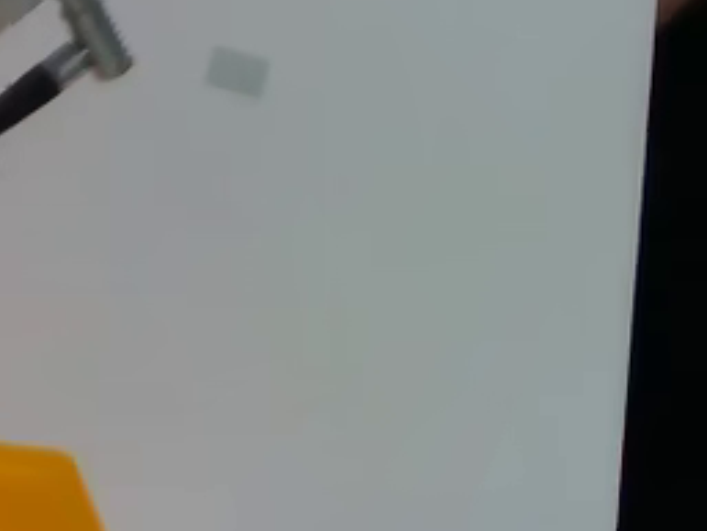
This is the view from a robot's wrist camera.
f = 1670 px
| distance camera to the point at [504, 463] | 82 cm |
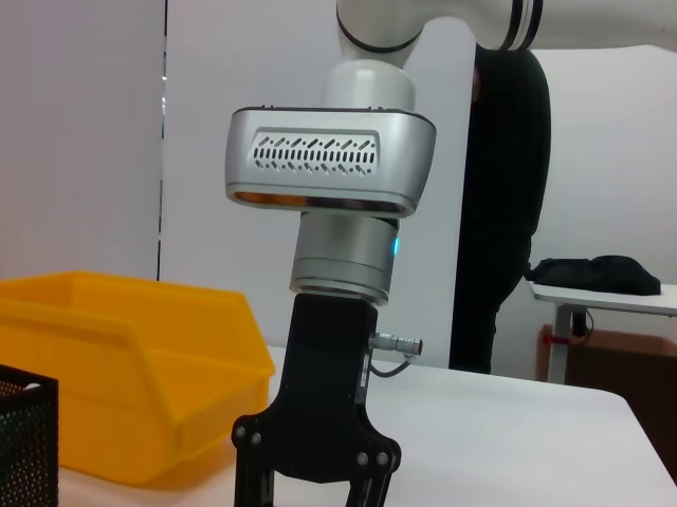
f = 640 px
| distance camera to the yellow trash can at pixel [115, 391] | 44 cm |
